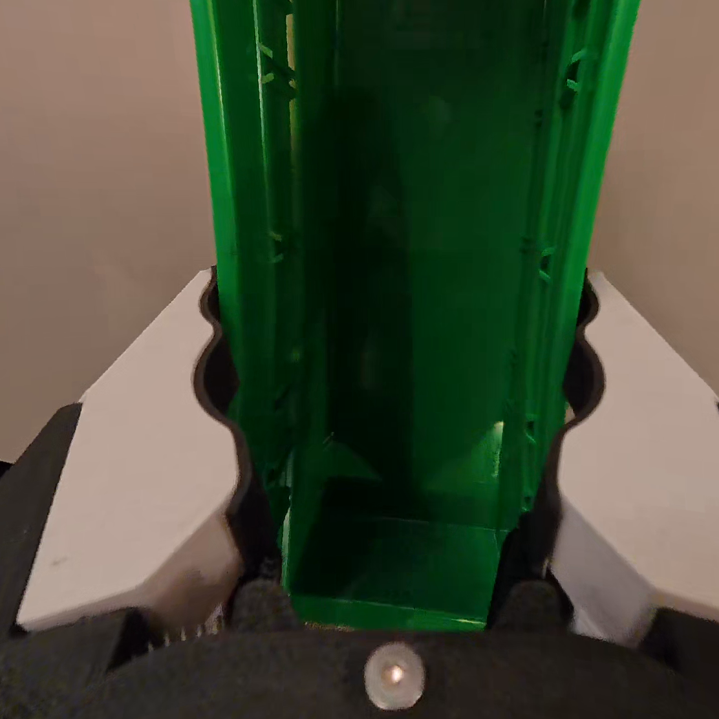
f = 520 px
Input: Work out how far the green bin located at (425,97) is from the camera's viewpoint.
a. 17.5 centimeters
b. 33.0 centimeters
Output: a
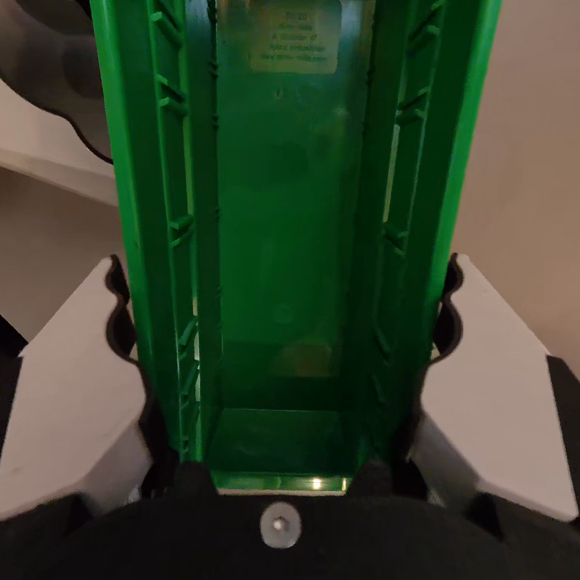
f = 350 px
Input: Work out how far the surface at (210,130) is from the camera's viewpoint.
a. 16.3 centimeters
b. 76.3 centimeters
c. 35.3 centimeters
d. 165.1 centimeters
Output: a
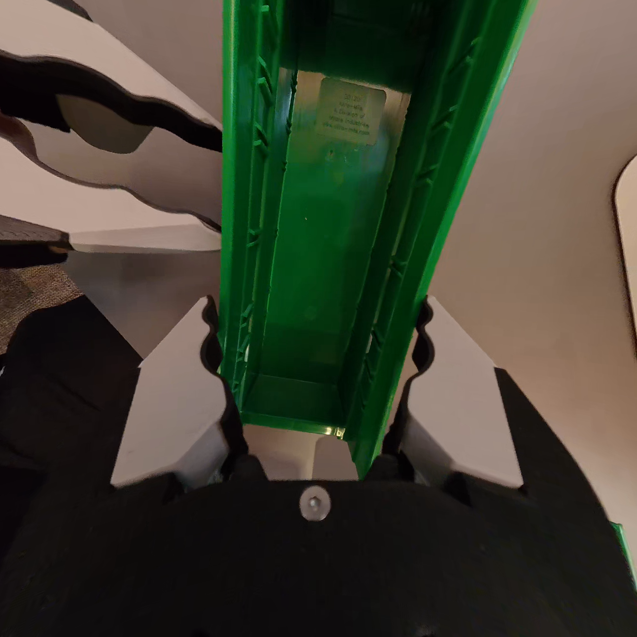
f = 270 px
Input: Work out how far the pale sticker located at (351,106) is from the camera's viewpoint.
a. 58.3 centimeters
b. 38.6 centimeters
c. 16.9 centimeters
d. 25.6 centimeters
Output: c
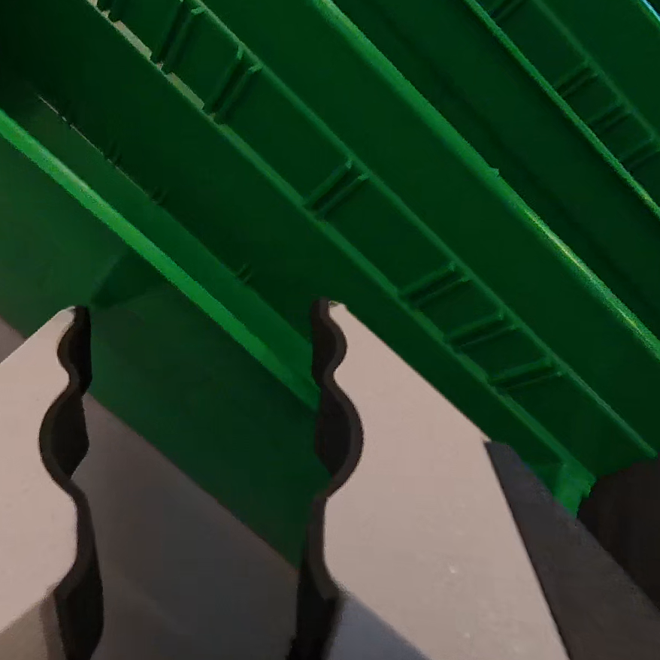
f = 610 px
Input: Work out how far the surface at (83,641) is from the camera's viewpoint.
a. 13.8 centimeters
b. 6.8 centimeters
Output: b
